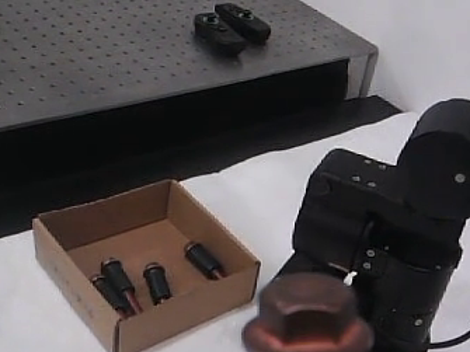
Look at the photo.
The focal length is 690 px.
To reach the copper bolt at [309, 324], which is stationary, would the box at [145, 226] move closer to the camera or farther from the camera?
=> closer
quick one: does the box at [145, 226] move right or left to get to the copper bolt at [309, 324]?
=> right
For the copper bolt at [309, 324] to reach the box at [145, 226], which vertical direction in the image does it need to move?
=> up
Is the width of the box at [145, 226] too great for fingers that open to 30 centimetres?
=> no
